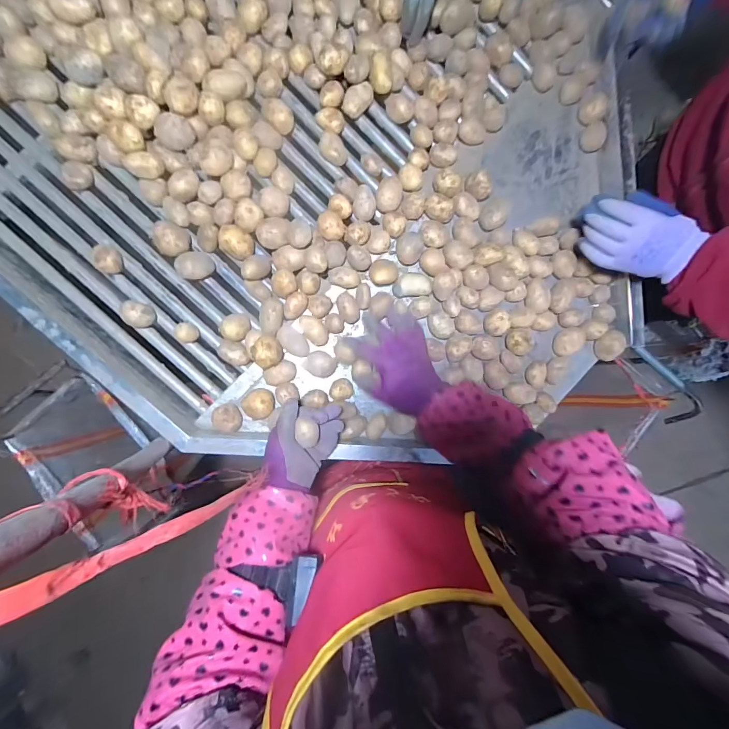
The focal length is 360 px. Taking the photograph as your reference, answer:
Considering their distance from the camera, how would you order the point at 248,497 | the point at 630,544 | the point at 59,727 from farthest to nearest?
the point at 59,727
the point at 248,497
the point at 630,544

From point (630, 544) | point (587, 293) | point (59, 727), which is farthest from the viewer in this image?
point (59, 727)

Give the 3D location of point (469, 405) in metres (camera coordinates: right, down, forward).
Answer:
(0.132, 0.052, 0.449)

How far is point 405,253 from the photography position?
0.575 metres

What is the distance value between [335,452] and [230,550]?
20.0 centimetres

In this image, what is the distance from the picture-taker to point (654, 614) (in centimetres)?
20.8

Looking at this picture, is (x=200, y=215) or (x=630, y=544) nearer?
(x=630, y=544)

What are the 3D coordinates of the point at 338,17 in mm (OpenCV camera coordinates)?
(-43, -570, 586)

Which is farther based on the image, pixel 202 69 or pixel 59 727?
pixel 59 727

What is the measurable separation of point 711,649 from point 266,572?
0.368 m

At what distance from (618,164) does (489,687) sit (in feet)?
2.560

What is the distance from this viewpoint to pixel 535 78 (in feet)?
2.112

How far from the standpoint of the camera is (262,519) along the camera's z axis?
0.416 meters

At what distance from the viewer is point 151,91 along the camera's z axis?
0.505m

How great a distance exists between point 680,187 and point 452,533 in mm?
812

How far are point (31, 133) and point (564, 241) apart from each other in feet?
2.928

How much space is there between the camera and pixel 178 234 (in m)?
0.540

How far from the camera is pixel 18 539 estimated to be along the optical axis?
0.215 metres

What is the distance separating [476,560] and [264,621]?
24.4cm

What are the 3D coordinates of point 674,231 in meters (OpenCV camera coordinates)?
(0.443, -0.190, 0.509)

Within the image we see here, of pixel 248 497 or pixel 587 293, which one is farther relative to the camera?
pixel 587 293

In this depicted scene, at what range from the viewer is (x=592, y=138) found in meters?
0.646

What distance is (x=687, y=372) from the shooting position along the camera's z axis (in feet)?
3.913
